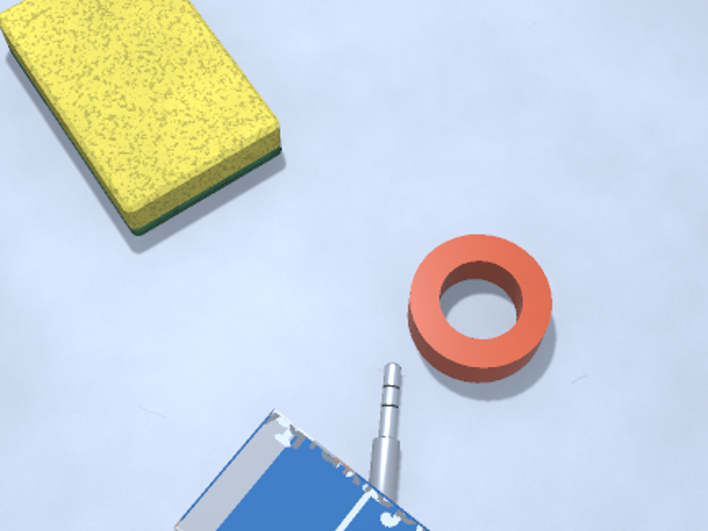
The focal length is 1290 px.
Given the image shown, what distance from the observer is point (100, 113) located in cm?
51.3

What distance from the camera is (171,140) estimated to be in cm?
50.9

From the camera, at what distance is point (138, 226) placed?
51.2cm

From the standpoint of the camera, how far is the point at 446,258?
498 millimetres

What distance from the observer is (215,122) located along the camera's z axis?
1.680ft

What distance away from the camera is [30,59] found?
1.713 feet

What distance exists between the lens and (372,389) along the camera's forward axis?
1.632 feet
